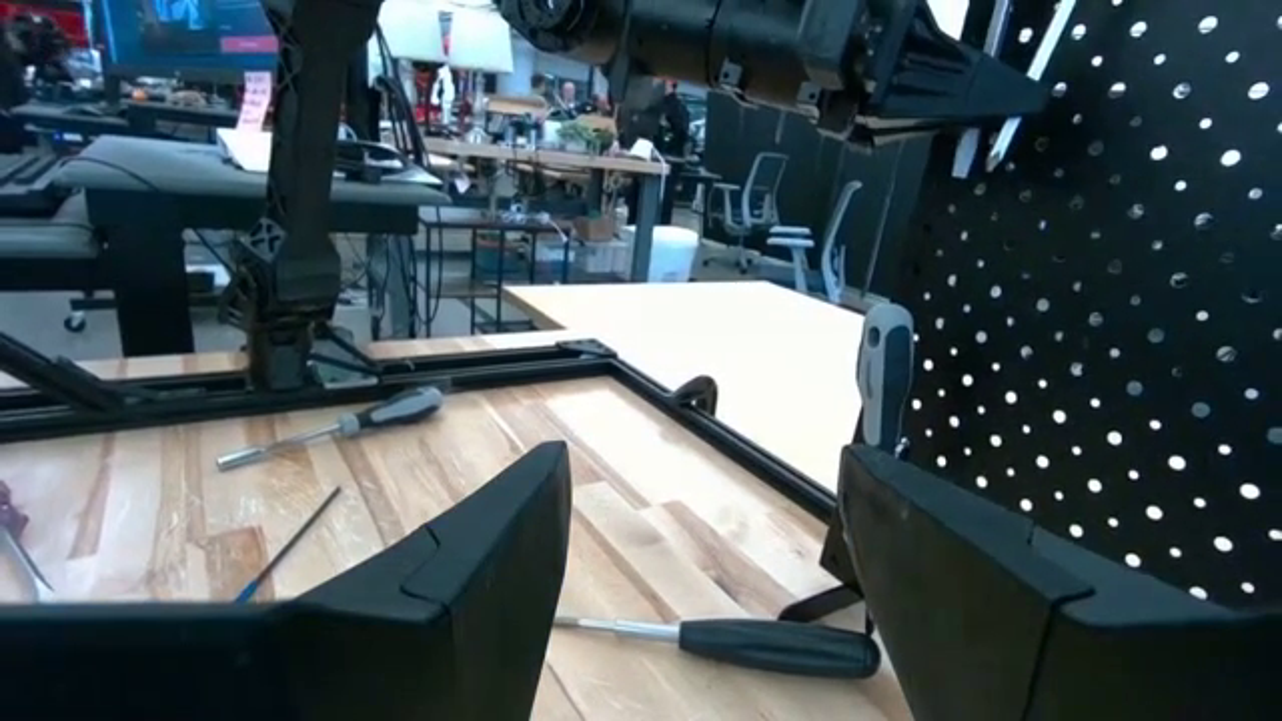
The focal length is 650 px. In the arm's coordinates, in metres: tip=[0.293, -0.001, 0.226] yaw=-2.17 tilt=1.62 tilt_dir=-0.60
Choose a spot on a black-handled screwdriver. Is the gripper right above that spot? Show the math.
Black-handled screwdriver: at (798, 649)
Spot straight below the gripper: below the image
Error right in the image ≈ 0.096 m
Error up in the image ≈ 0.213 m
Image right, in the arm's axes = (cos(yaw), sin(yaw)) = (cos(-2.17), sin(-2.17)) = (-0.564, -0.826)
Image up, in the arm's axes = (-sin(yaw), cos(yaw)) = (0.826, -0.564)
Move = error right * image right + error up * image up = 0.096 * (-0.564, -0.826) + 0.213 * (0.826, -0.564) = (0.122, -0.199) m
Target = tip + move = (0.293, -0.001) + (0.122, -0.199) = (0.415, -0.200) m
Distance to move = sqrt(0.122^2 + (-0.199)^2) = 0.233 m
Lined up (within 0.02 m)? 0.233 >= 0.02, so no
